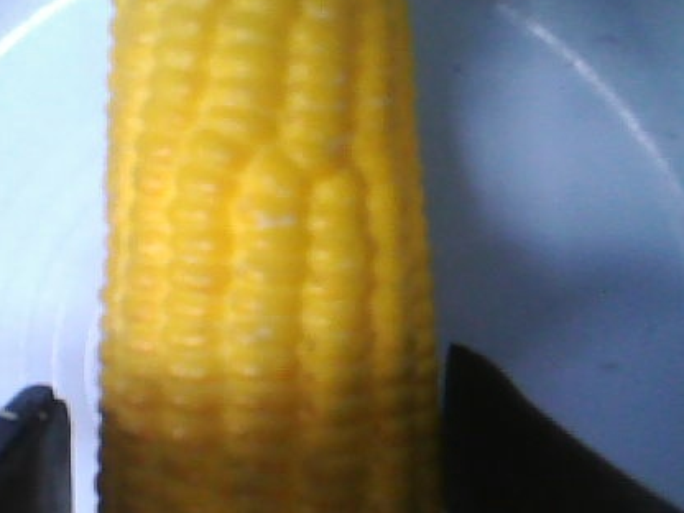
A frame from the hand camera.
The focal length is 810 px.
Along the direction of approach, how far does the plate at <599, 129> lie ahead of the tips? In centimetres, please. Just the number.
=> 2.0
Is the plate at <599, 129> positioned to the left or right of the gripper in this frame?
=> right
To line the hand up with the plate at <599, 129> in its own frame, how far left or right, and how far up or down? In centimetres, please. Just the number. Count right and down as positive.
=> 4.9, -4.1
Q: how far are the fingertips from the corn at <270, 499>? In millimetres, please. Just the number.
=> 21
